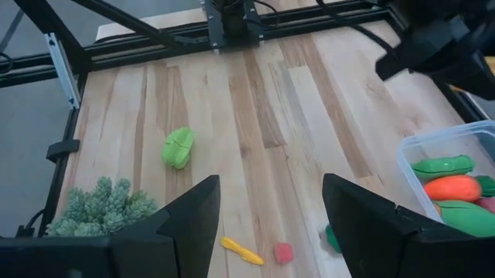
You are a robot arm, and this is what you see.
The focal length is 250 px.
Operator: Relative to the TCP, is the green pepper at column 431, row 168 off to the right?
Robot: Yes.
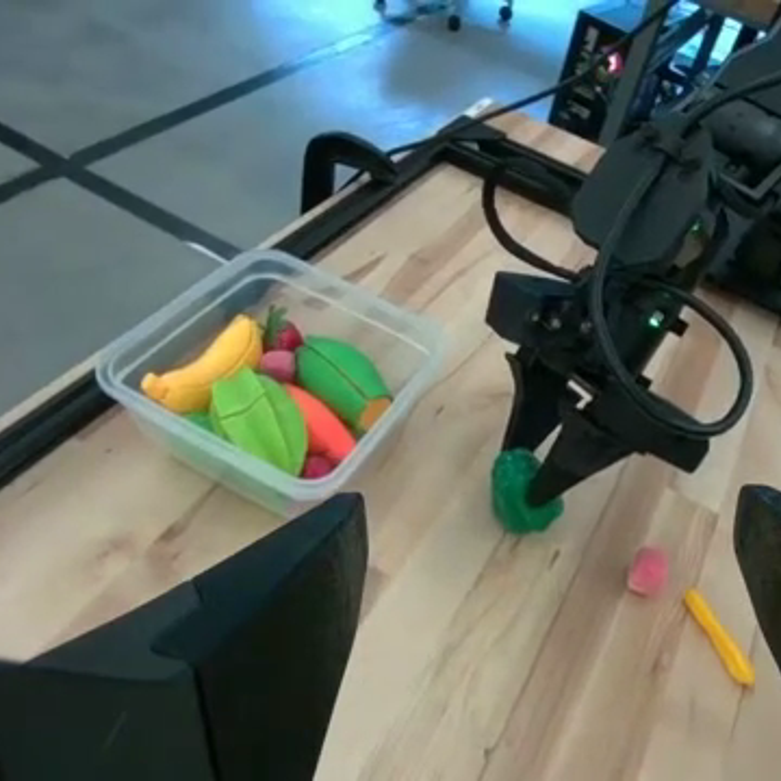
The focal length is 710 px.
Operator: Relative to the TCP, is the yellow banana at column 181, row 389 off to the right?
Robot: No.
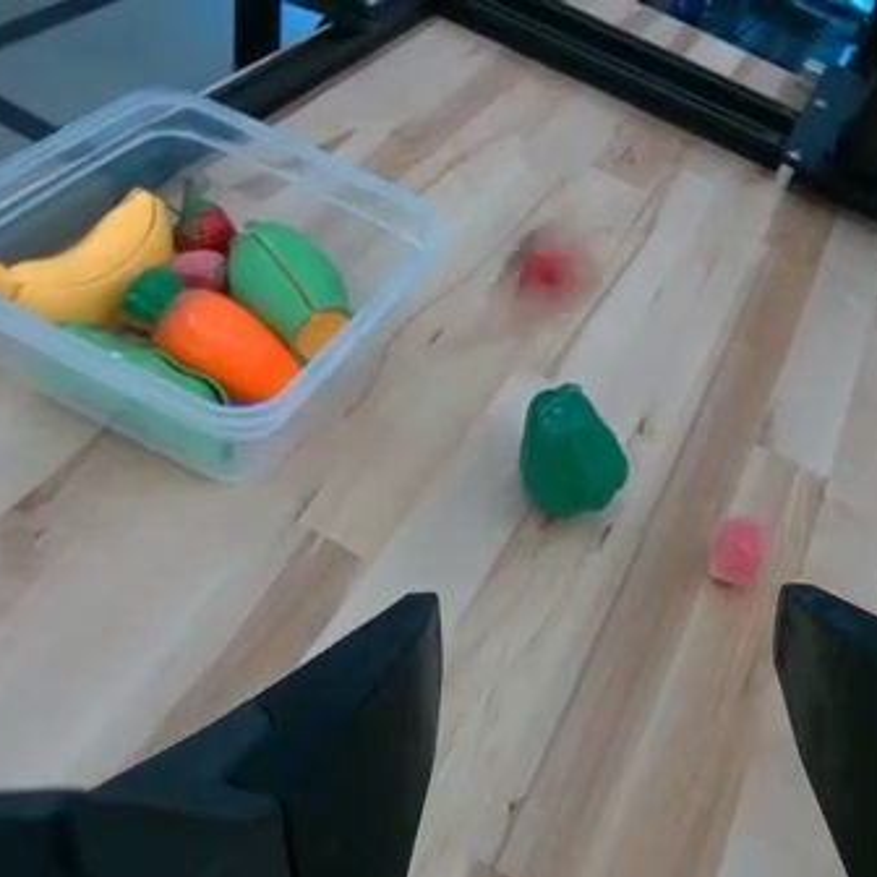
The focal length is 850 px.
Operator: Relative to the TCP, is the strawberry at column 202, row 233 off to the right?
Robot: No.
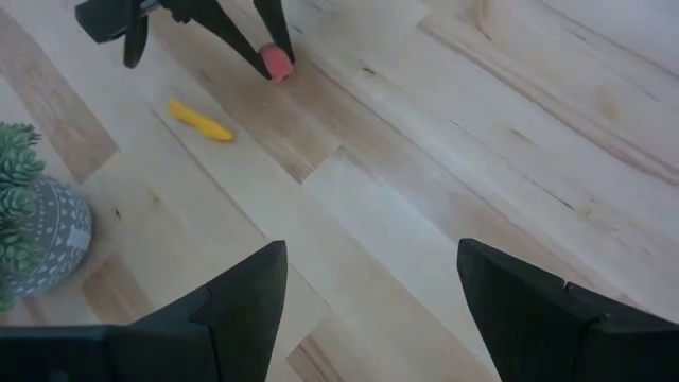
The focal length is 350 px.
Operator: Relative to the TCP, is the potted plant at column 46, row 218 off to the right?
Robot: No.
